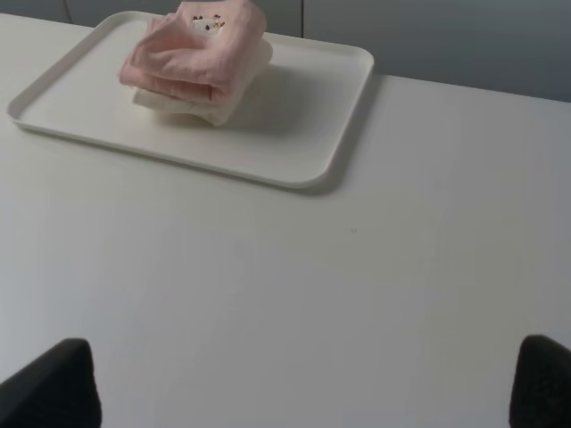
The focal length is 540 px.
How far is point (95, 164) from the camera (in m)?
0.54
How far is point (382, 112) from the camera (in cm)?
60.1
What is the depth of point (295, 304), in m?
0.43
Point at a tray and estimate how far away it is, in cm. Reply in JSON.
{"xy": [282, 138], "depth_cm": 57.1}
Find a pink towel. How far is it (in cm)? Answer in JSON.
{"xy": [177, 62], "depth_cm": 55.4}
